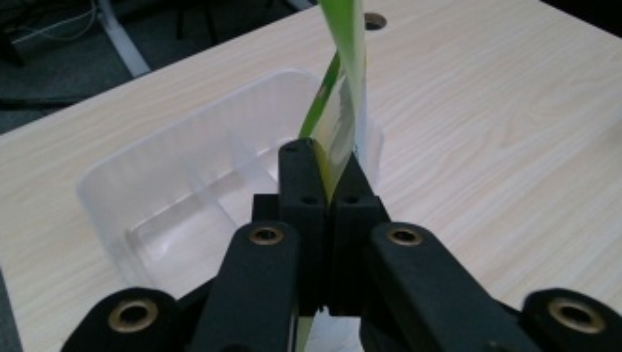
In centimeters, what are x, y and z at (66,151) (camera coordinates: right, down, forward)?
(-28.1, -2.8, 44.7)

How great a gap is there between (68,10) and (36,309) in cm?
185.1

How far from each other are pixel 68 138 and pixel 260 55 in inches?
10.57

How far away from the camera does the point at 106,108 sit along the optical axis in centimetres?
49.1

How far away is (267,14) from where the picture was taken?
1683 mm

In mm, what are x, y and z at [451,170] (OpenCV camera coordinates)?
(150, -6, 446)

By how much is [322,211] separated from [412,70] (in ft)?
1.637

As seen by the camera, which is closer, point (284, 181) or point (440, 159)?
point (284, 181)

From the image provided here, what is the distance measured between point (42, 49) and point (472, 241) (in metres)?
1.787

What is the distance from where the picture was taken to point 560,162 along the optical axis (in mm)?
457

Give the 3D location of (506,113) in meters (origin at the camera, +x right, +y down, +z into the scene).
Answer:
(0.232, -0.074, 0.500)

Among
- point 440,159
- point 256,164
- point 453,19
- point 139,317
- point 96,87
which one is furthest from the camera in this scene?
point 96,87

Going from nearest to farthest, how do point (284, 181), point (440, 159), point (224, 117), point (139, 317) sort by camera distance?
point (139, 317)
point (284, 181)
point (224, 117)
point (440, 159)

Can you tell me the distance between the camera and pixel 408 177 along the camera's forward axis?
1.437 ft

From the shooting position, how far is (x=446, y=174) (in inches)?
17.39

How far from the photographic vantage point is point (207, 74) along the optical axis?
0.535m

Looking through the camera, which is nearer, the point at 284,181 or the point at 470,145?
the point at 284,181

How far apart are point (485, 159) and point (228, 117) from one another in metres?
0.281

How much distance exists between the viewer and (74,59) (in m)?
1.529

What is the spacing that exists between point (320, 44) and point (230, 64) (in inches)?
5.22

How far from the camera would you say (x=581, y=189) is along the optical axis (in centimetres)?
43.6

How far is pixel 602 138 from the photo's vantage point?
48.2cm
